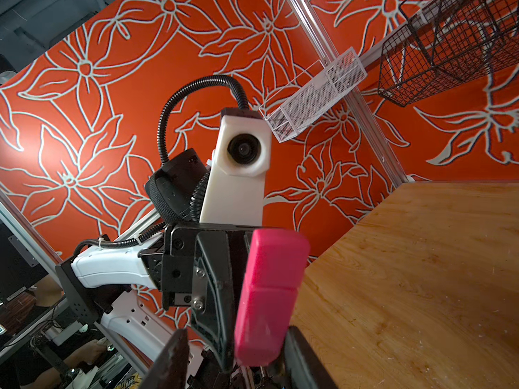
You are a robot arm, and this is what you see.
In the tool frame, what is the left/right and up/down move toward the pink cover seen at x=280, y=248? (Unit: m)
Go 0.014 m to the right and 0.040 m up.
